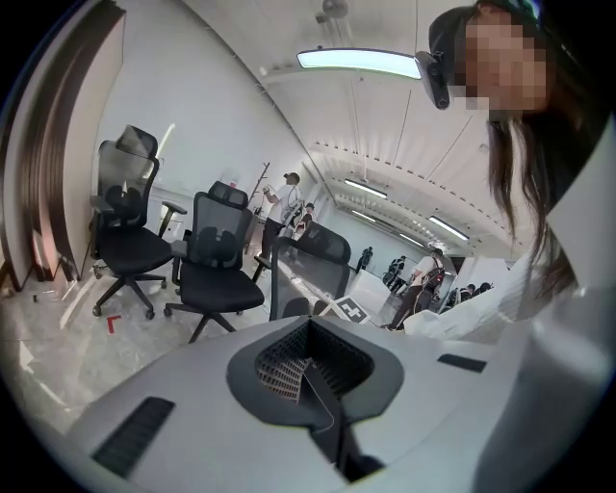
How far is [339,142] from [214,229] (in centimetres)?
311.1

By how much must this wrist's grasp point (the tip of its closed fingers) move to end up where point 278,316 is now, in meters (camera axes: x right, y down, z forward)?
(-0.144, 0.264, 0.506)

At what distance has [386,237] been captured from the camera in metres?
5.076

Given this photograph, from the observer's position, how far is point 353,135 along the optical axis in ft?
7.635

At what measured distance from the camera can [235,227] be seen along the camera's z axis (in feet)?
3.995

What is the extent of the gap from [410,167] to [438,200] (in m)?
1.202

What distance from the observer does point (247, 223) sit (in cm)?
131.6

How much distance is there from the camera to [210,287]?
0.756 metres

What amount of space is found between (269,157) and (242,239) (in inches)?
87.51

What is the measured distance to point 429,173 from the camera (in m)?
2.113

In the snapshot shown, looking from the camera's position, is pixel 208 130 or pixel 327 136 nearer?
pixel 208 130

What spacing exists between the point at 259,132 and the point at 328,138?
1523mm

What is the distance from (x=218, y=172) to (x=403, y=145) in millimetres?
3055

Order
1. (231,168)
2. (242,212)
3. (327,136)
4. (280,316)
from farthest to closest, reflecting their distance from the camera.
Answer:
(327,136) > (231,168) > (242,212) > (280,316)

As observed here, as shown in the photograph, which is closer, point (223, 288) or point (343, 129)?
point (223, 288)

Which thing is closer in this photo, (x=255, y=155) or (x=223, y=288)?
(x=223, y=288)

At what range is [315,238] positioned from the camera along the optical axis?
29.38 inches

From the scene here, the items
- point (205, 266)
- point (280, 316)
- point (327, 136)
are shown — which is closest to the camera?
point (280, 316)

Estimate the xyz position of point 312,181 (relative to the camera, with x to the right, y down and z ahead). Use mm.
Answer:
(122, -2149, 4562)

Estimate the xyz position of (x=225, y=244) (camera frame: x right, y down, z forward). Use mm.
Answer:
(-706, -21, 1144)

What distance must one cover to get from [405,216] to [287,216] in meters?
4.206

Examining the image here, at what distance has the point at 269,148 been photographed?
99.66 inches

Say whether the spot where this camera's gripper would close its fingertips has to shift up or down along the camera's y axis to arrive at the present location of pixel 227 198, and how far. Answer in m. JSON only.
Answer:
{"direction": "up", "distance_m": 0.485}

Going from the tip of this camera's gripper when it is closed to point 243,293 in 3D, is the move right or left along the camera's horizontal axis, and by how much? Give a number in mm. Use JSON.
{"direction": "left", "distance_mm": 425}

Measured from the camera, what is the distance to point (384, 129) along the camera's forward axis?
1.806 m

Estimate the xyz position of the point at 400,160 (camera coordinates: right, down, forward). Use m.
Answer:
(1.775, -1.664, 2.290)

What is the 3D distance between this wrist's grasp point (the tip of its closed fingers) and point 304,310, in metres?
0.640
